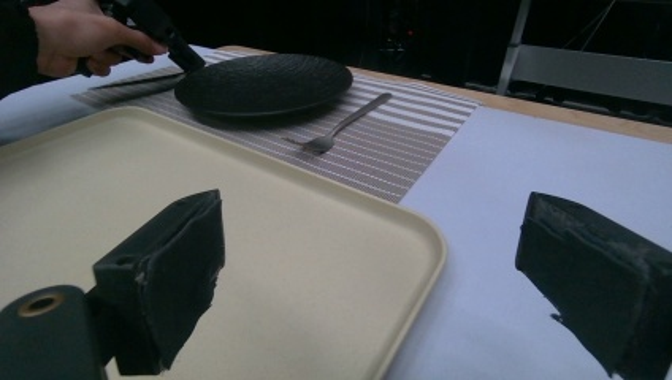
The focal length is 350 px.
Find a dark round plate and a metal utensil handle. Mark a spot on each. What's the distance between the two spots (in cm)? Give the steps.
Dark round plate: pixel (278, 83), depth ≈ 44.2 cm
Metal utensil handle: pixel (384, 97), depth ≈ 40.8 cm
Gap in the image plane ≈ 13.4 cm
Depth gap = 44.2 − 40.8 = 3.4 cm
Straight-line distance = √(gap in the image plane² + depth gap²) = √(13.4² + 3.4²) = 13.8 cm
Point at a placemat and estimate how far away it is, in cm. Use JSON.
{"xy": [389, 146], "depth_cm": 32.4}
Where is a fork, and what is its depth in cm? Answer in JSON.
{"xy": [320, 144], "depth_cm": 32.5}
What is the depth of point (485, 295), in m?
0.190
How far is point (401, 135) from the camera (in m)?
0.341
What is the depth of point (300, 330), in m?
0.173
